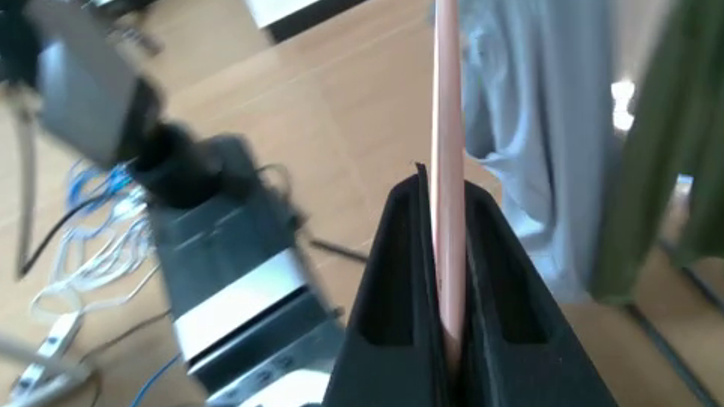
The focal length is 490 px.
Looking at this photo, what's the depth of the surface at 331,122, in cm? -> roughly 171 cm
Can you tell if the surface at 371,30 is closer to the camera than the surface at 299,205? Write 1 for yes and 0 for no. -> 0
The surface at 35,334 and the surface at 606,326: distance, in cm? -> roughly 170 cm
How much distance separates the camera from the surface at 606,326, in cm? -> roughly 103 cm
